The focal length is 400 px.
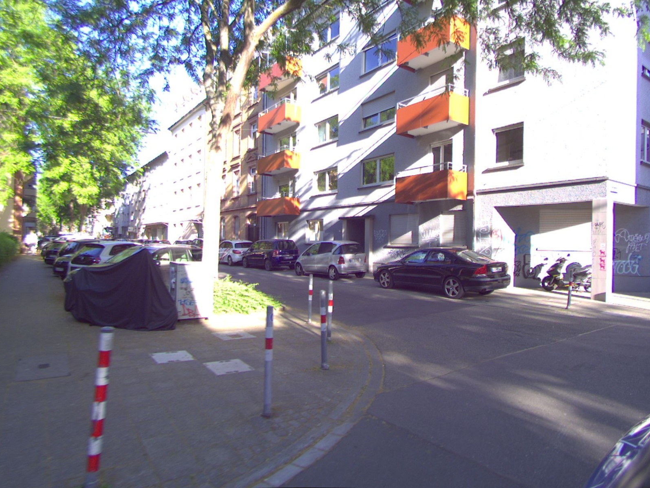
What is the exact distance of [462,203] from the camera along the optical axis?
51.5 feet

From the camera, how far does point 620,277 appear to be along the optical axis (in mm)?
14074

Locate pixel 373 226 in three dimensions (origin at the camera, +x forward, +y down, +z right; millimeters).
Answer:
(19614, -835, 2360)

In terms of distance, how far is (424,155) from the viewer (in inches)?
675

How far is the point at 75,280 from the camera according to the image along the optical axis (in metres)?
7.01

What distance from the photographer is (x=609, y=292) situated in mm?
11836

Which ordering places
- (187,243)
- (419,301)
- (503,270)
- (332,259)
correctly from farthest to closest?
(332,259), (187,243), (503,270), (419,301)

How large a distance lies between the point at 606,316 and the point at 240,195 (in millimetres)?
26705

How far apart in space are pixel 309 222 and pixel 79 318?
58.7ft

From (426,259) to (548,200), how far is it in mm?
4384

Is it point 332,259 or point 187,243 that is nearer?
point 187,243

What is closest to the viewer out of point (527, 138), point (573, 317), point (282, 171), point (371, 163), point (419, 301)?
point (573, 317)

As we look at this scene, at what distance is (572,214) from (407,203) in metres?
6.11

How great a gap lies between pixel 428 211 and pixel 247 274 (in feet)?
28.8

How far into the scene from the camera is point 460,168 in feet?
49.4

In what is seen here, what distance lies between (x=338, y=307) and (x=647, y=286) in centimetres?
1105

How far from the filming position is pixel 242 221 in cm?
3164

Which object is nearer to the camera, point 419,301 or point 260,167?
point 419,301

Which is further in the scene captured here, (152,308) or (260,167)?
(260,167)

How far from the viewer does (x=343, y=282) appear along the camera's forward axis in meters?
15.7

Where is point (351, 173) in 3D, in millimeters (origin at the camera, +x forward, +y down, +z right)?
(20984, -3517, 1366)

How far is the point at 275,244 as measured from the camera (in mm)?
20988

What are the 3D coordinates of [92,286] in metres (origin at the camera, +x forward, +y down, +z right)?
(6.81, 0.70, -4.03)
